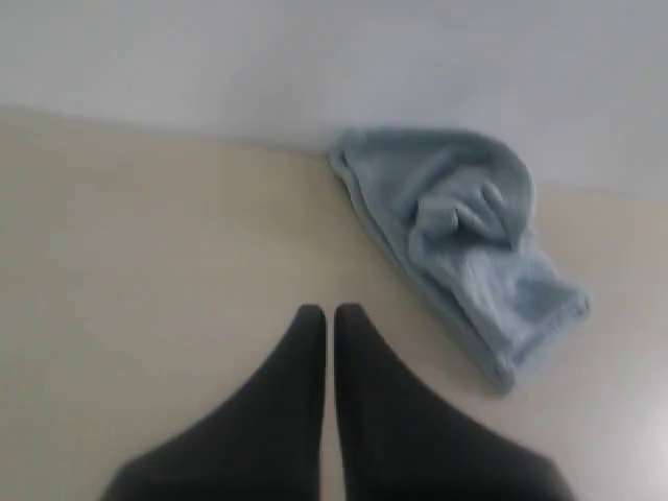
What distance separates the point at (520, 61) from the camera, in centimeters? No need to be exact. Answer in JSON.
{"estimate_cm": 58}

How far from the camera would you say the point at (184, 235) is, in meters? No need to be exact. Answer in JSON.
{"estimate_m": 0.44}

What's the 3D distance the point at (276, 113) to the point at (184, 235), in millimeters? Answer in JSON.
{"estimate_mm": 183}

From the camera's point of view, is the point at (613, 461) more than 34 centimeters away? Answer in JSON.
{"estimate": true}

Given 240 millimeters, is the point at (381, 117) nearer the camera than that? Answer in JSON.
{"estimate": false}

